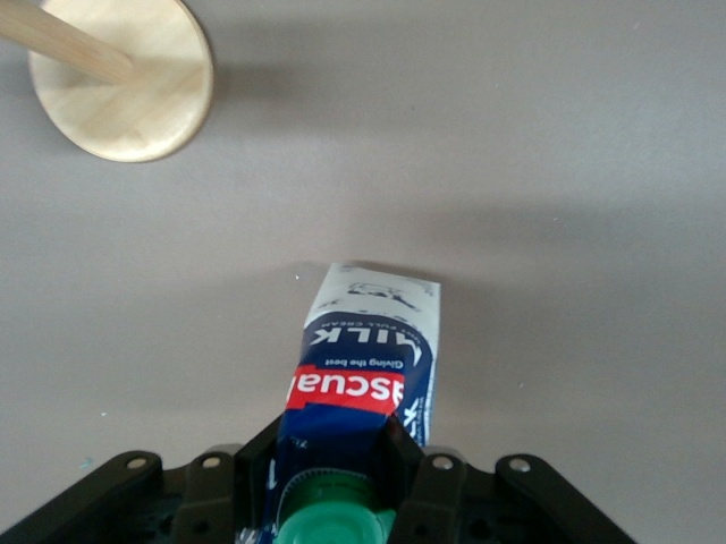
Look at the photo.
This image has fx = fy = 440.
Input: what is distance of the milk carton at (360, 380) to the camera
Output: Around 14.2 cm.
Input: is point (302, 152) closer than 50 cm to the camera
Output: Yep.
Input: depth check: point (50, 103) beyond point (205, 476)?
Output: Yep.
